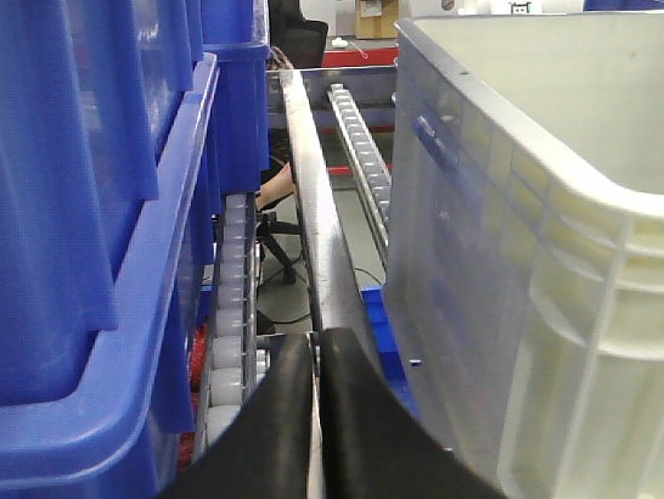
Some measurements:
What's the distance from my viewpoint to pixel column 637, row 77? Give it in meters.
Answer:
Roughly 0.42 meters.
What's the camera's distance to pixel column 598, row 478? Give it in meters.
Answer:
0.23 meters from the camera.
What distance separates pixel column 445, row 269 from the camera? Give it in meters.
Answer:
Maybe 0.34 meters.
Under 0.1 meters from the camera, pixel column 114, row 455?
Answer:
no
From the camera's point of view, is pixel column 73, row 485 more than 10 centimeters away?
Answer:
yes
